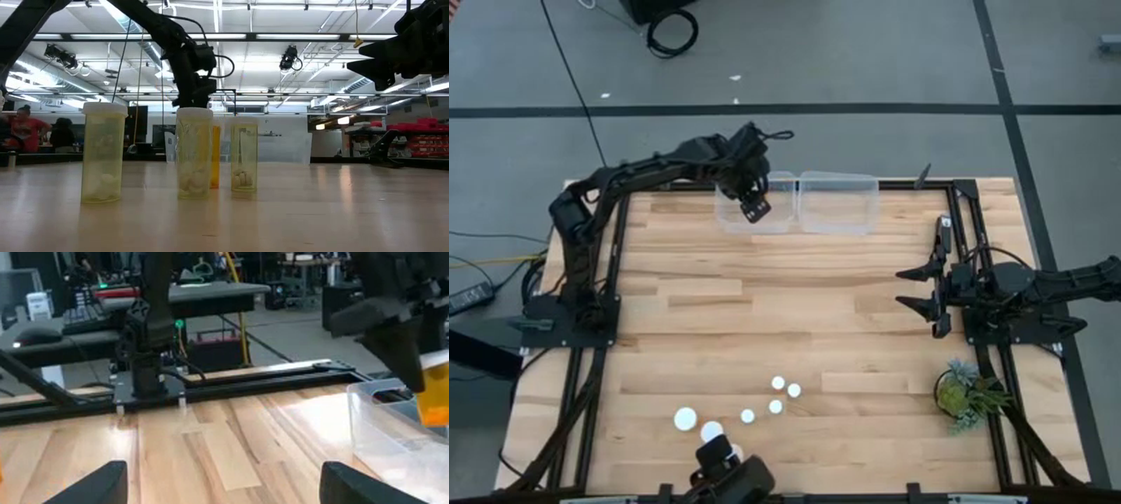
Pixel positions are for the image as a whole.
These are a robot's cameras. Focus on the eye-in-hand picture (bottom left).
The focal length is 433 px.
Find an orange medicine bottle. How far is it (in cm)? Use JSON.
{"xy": [440, 387], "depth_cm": 42.9}
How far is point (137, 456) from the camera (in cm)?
58.5
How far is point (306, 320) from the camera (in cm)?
503.5
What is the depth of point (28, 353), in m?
1.06
